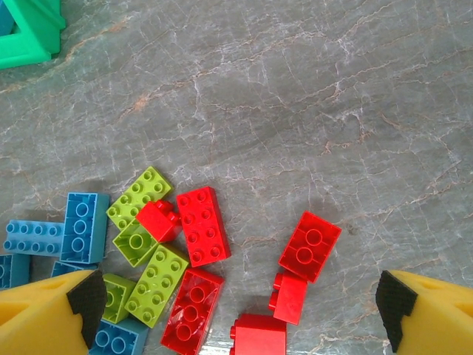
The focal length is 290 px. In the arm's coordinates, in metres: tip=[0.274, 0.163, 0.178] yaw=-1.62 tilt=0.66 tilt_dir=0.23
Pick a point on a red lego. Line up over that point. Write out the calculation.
Red lego: pixel (312, 240)
Going straight down, the gripper lands at: (280, 247)
Error right in the image ≈ 0.028 m
Error up in the image ≈ 0.006 m
Image right, in the arm's axes = (cos(yaw), sin(yaw)) = (cos(-1.62), sin(-1.62)) = (-0.049, -0.999)
Image up, in the arm's axes = (-sin(yaw), cos(yaw)) = (0.999, -0.049)
Move = error right × image right + error up × image up = 0.028 × (-0.049, -0.999) + 0.006 × (0.999, -0.049) = (0.005, -0.028) m
Target = tip + move = (0.274, 0.163) + (0.005, -0.028) = (0.279, 0.135) m
Length of the move = √(0.005² + (-0.028)²) = 0.028 m
Lined up already (within 0.02 m)? 0.028 ≥ 0.02, so no
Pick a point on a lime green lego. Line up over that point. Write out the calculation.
Lime green lego: pixel (160, 279)
Going straight down, the gripper lands at: (280, 247)
Error right in the image ≈ -0.102 m
Error up in the image ≈ -0.027 m
Image right, in the arm's axes = (cos(yaw), sin(yaw)) = (cos(-1.62), sin(-1.62)) = (-0.049, -0.999)
Image up, in the arm's axes = (-sin(yaw), cos(yaw)) = (0.999, -0.049)
Move = error right × image right + error up × image up = -0.102 × (-0.049, -0.999) + (-0.027) × (0.999, -0.049) = (-0.022, 0.103) m
Target = tip + move = (0.274, 0.163) + (-0.022, 0.103) = (0.252, 0.266) m
Length of the move = √((-0.022)² + 0.103²) = 0.105 m
Lined up already (within 0.02 m)? 0.105 ≥ 0.02, so no
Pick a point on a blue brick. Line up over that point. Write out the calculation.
Blue brick: pixel (86, 217)
Going straight down, the gripper lands at: (280, 247)
Error right in the image ≈ -0.178 m
Error up in the image ≈ 0.025 m
Image right, in the arm's axes = (cos(yaw), sin(yaw)) = (cos(-1.62), sin(-1.62)) = (-0.049, -0.999)
Image up, in the arm's axes = (-sin(yaw), cos(yaw)) = (0.999, -0.049)
Move = error right × image right + error up × image up = -0.178 × (-0.049, -0.999) + 0.025 × (0.999, -0.049) = (0.034, 0.177) m
Target = tip + move = (0.274, 0.163) + (0.034, 0.177) = (0.308, 0.340) m
Length of the move = √(0.034² + 0.177²) = 0.180 m
Lined up already (within 0.02 m)? 0.180 ≥ 0.02, so no
